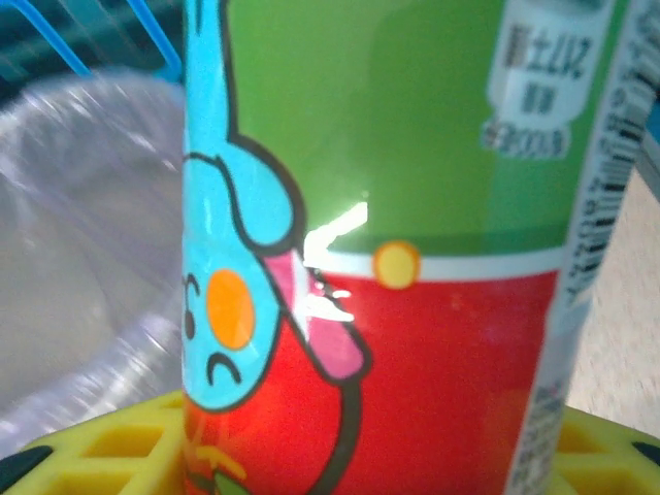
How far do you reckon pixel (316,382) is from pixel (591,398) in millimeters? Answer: 386 mm
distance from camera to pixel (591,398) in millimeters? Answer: 343 mm
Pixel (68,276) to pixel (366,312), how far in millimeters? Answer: 393 mm
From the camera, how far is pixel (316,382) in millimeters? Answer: 50 mm
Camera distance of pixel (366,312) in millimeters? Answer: 48 mm
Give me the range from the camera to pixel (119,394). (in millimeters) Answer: 386 mm
